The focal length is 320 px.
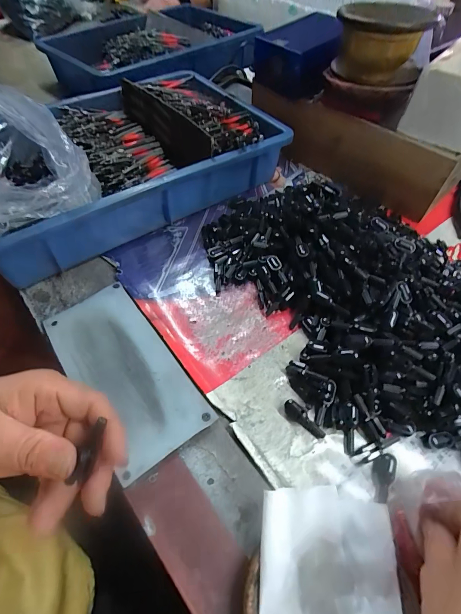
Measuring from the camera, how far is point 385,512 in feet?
0.79

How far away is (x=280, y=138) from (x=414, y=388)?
363 millimetres

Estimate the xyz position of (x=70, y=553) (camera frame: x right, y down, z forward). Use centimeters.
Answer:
(-14.6, 22.5, 29.4)

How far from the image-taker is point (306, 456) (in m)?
0.28

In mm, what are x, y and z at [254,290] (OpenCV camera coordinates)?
(29, -21, 388)

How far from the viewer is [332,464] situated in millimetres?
279

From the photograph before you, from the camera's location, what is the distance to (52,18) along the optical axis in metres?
0.98

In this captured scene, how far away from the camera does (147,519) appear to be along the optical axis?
251 mm

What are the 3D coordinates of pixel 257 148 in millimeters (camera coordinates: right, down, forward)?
(36, -217, 436)

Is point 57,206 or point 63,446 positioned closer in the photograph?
point 63,446

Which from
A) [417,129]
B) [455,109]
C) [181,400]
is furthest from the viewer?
[417,129]

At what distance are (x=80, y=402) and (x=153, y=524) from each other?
12.4 cm

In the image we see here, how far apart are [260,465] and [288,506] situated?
41mm

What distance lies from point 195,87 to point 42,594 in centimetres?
71.6

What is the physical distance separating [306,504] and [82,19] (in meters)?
1.62

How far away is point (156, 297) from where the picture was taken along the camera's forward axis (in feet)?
1.24

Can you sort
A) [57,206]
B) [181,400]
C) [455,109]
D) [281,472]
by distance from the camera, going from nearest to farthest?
[281,472]
[181,400]
[57,206]
[455,109]

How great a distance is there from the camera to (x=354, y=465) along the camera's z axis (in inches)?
11.03

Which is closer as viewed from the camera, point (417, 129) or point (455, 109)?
point (455, 109)

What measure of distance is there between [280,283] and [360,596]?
273 mm

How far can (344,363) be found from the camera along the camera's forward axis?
304 mm

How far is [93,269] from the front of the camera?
0.41 metres

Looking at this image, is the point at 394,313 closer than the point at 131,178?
Yes
